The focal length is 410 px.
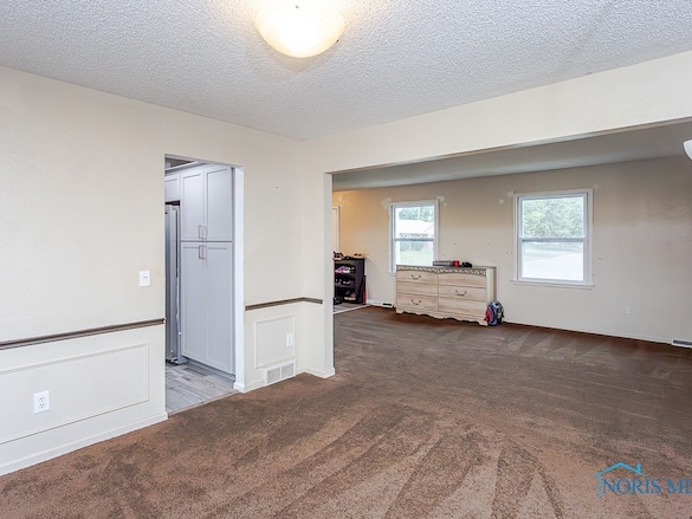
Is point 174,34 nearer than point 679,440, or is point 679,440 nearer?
point 174,34

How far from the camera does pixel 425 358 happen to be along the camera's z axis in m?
4.66

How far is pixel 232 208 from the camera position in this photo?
3.79 meters

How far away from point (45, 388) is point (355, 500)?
2029 millimetres

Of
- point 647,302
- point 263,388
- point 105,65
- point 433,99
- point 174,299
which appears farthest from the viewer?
point 647,302

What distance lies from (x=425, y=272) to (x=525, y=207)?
6.25 feet

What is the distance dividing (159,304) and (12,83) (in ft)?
5.41

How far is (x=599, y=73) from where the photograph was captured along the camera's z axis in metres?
2.49

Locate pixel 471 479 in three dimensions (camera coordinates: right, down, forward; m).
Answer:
(0.71, 1.25, 2.31)

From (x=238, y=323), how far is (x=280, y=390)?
727 mm

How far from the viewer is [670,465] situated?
2.45 meters

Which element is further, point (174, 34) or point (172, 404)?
point (172, 404)

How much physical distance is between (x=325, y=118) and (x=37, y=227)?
7.18 feet

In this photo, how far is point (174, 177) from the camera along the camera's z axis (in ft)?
14.8

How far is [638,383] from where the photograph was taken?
381 centimetres

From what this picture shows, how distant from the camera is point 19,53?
7.22 feet

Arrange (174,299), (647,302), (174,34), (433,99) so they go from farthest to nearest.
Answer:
(647,302) > (174,299) > (433,99) > (174,34)

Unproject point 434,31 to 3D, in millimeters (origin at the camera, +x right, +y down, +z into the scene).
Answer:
(432, -1112, 1985)

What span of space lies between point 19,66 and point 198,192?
191cm

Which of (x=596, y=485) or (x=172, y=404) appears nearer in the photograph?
(x=596, y=485)

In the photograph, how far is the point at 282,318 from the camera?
4.04 m

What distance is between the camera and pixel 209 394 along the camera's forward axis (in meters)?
3.64

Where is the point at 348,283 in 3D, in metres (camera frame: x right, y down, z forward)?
(0.05, 0.49, 8.47)
